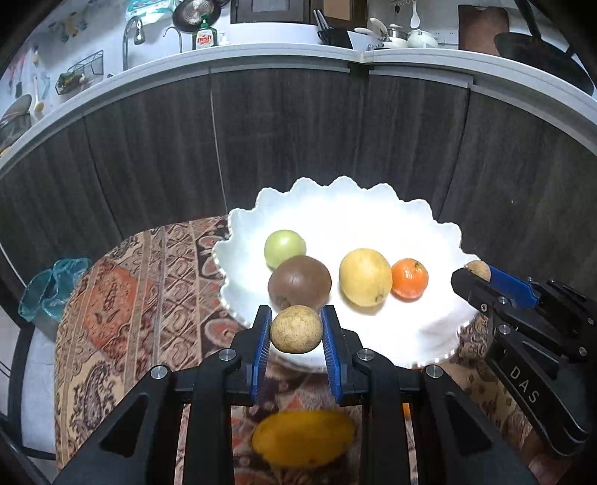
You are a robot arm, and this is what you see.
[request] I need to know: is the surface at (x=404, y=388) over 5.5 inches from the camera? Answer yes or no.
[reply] no
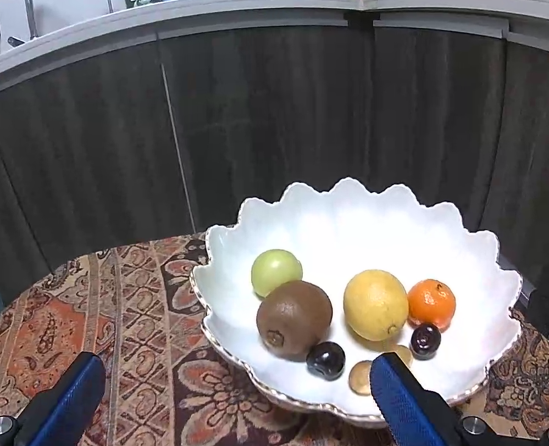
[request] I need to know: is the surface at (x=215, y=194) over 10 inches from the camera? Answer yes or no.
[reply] yes
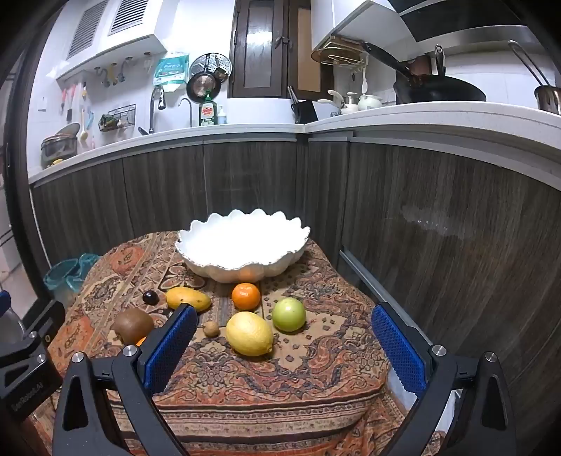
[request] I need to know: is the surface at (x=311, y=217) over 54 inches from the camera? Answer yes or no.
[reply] no
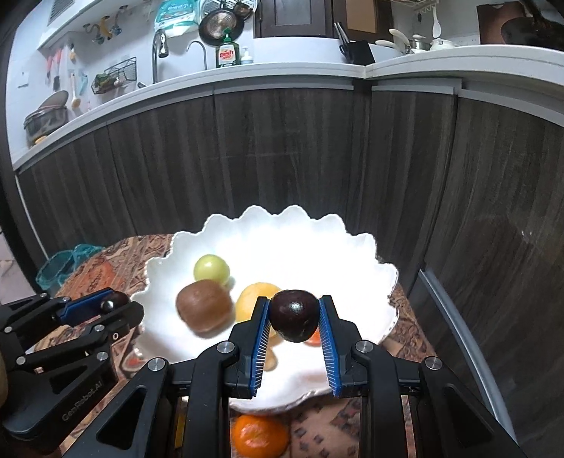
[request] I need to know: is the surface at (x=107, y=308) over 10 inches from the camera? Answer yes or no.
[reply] no
